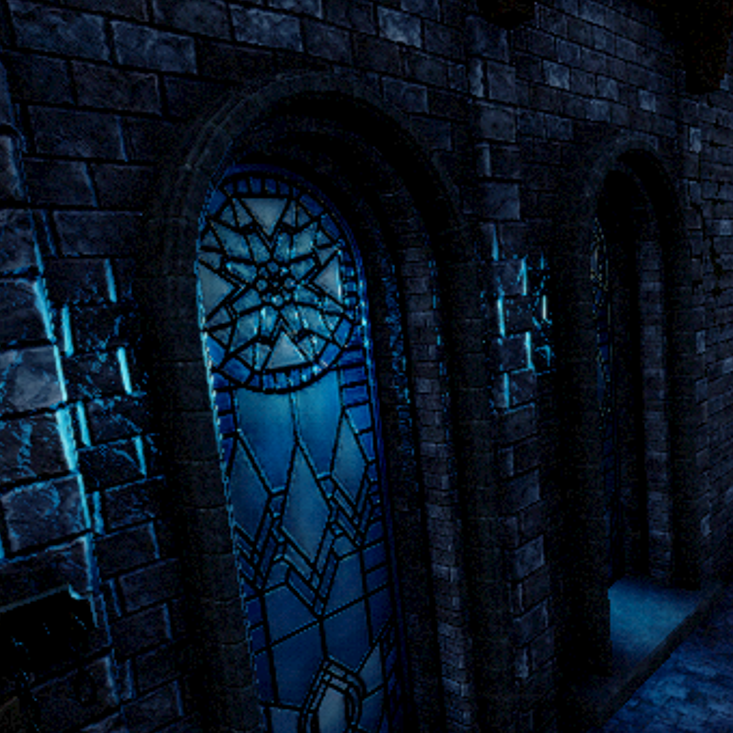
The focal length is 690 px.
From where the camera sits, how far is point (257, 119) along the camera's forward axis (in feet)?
9.97

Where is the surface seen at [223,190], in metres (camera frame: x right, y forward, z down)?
(-0.70, 3.67, -0.88)

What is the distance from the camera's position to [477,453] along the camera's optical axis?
403cm

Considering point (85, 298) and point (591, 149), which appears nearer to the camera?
point (85, 298)

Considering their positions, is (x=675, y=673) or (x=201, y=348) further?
(x=675, y=673)

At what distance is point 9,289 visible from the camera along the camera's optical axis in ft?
8.54

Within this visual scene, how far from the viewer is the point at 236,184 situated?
12.2 ft

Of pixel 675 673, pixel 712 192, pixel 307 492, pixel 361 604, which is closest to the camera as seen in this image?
pixel 307 492

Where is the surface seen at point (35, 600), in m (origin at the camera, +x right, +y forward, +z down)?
(-1.16, 2.60, 0.85)

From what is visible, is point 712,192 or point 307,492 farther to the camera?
point 712,192

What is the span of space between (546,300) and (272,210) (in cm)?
209

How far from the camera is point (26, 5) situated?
107 inches

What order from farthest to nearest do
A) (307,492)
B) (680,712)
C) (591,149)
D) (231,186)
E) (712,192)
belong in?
(712,192)
(680,712)
(591,149)
(307,492)
(231,186)

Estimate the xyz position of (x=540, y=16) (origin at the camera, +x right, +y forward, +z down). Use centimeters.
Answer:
(122, 478, -241)

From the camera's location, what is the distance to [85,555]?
276 centimetres

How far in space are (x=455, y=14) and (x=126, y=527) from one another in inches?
134

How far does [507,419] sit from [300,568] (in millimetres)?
1619

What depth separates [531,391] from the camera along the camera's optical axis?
4.66m

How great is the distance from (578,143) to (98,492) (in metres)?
4.12

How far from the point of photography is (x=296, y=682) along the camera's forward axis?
3.96 metres

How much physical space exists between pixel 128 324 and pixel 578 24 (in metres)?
4.09

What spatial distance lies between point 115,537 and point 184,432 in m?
0.51

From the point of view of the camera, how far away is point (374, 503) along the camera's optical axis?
434 cm
